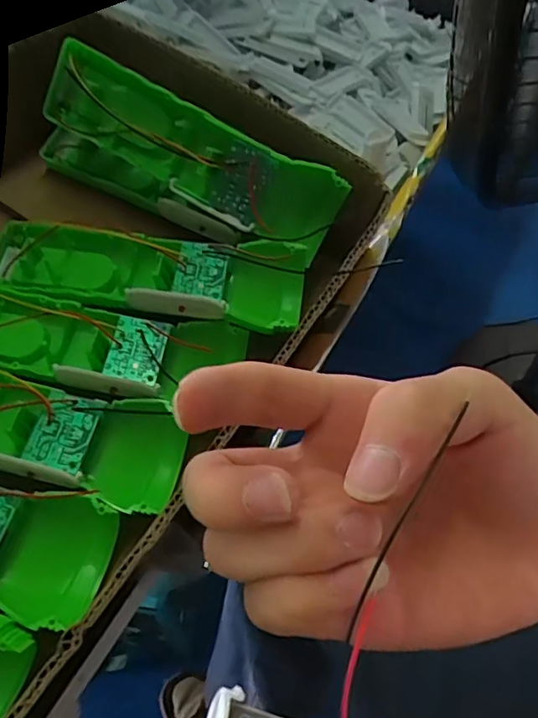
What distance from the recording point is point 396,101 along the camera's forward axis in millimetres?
448

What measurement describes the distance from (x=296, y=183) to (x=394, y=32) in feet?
0.918

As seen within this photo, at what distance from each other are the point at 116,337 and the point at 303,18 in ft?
1.052

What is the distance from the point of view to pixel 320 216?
0.302m

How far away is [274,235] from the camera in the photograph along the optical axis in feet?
0.976

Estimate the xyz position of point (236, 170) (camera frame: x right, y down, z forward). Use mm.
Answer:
(-16, -96, 294)

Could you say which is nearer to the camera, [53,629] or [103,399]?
[53,629]

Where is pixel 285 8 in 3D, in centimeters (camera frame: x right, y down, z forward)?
(1.3, -27.3, 44.9)

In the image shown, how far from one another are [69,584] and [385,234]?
24.6cm

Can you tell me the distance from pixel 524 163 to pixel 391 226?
57.4 centimetres

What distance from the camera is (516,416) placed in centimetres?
16.5

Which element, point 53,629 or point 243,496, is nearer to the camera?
point 243,496

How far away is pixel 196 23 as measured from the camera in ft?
1.386

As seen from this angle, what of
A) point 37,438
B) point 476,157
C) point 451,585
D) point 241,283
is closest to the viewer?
point 451,585

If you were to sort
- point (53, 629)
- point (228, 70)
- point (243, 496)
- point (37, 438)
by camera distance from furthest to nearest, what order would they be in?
point (228, 70) → point (37, 438) → point (53, 629) → point (243, 496)

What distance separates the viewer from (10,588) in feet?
0.749

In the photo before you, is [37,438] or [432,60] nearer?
[37,438]

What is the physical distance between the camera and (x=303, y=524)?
144 millimetres

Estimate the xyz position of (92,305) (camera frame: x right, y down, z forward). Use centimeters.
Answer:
(-8.9, -2.7, 29.1)

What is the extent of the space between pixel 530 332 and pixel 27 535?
4.013ft

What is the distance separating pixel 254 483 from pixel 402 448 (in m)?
0.039

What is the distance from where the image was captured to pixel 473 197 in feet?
2.979

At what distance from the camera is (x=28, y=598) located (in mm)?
228
